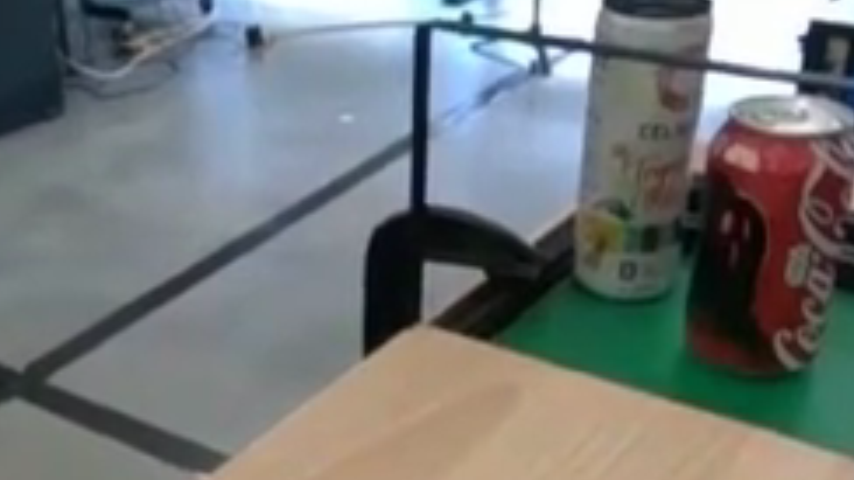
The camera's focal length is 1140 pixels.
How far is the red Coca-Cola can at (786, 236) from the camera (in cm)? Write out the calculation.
True size ≈ 6.3 cm
Opposite edges: (702, 225), (841, 244)
Size in the image = √((841 - 702)² + (244 - 225)²) = 140 px
Distance = focal length × true size / size in the image = 1140 × 6.3 / 140 = 51.3 cm
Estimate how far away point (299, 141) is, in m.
3.169
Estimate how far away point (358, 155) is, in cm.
305.9
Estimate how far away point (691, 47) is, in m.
0.577
